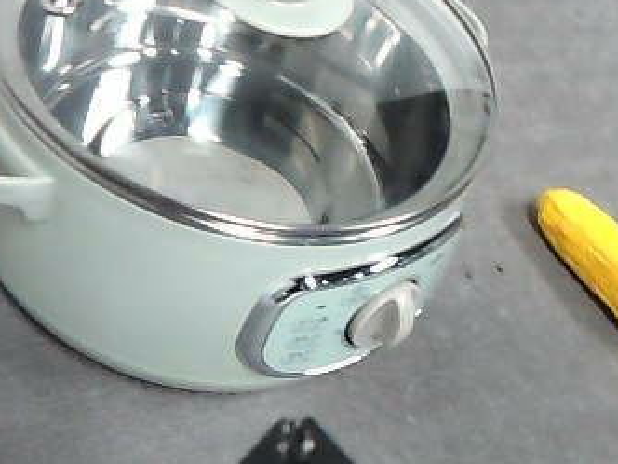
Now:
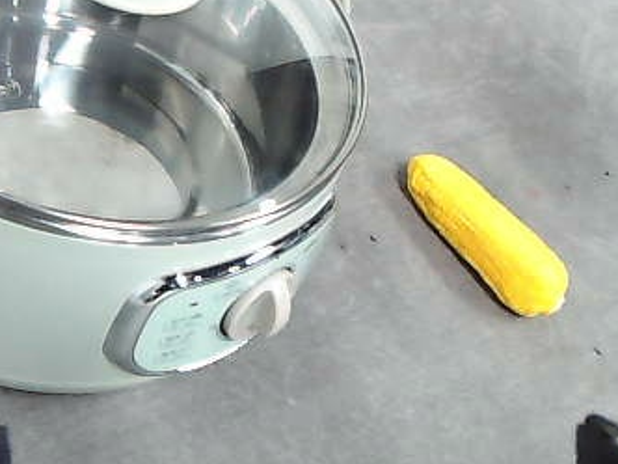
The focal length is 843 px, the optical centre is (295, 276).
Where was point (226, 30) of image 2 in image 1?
[361, 66]
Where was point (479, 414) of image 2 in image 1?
[605, 450]
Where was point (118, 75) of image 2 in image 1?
[261, 105]
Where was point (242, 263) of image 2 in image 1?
[368, 270]
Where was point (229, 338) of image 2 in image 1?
[353, 345]
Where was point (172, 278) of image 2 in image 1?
[301, 280]
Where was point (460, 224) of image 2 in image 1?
[591, 259]
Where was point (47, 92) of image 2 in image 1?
[196, 121]
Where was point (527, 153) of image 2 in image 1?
out of view
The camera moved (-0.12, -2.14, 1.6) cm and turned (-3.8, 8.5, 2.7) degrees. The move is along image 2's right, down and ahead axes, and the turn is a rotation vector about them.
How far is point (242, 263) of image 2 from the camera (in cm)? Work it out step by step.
Same point in image 1: (368, 270)
Lens distortion: small
Without the rotation = (368, 270) rotated by (3.8, -8.5, -2.7) degrees = (241, 213)
Disparity in y = 213 - 263 = -50 px
Pixels from centre = 213 - 276 = -63 px
Depth = (focal length × move down - pixels from centre × move ahead) / disparity = (843 × (-2.14) - (-63) × 1.6) / (-50) = (-1804.02 - (-100.8)) / (-50) = -1703.22 / (-50) = 34.1 cm
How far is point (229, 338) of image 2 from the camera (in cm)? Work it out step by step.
Same point in image 1: (353, 345)
Lens distortion: small
Without the rotation = (353, 345) rotated by (3.8, -8.5, -2.7) degrees = (230, 289)
Disparity in y = 289 - 338 = -49 px
Pixels from centre = 289 - 276 = 13 px
Depth = (focal length × move down - pixels from centre × move ahead) / disparity = (843 × (-2.14) - 13 × 1.6) / (-49) = (-1804.02 - 20.8) / (-49) = -1824.82 / (-49) = 37.2 cm
